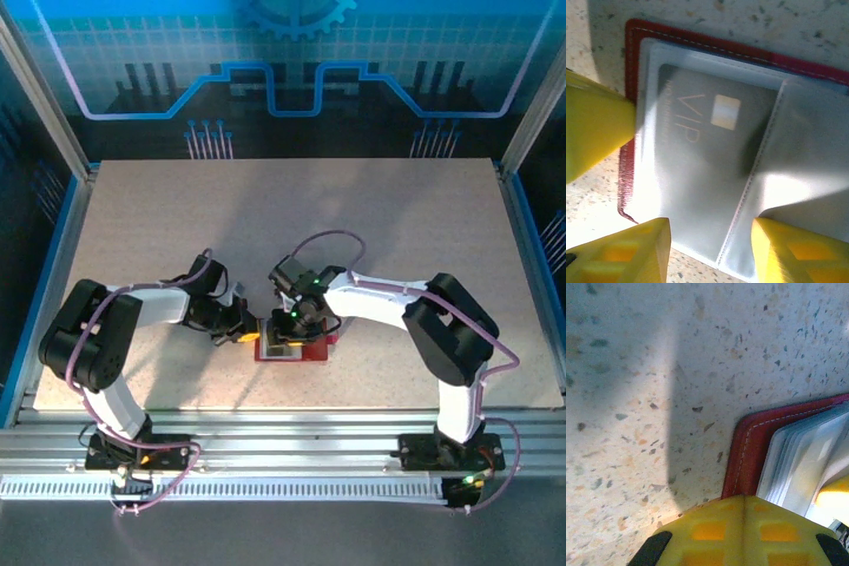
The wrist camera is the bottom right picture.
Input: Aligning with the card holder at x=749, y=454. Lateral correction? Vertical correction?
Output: right: 0.002 m / up: 0.028 m
